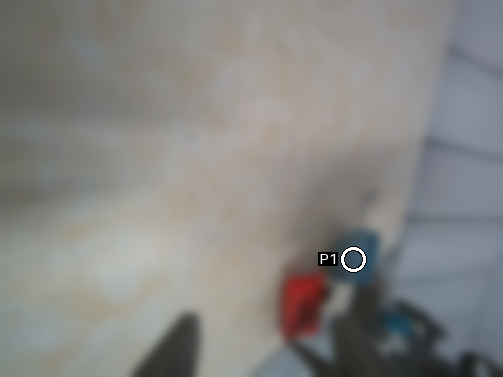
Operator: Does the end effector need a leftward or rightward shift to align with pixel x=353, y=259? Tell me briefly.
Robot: Right.
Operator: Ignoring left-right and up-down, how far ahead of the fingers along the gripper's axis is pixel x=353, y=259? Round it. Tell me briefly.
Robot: 7 inches in the pointing direction.
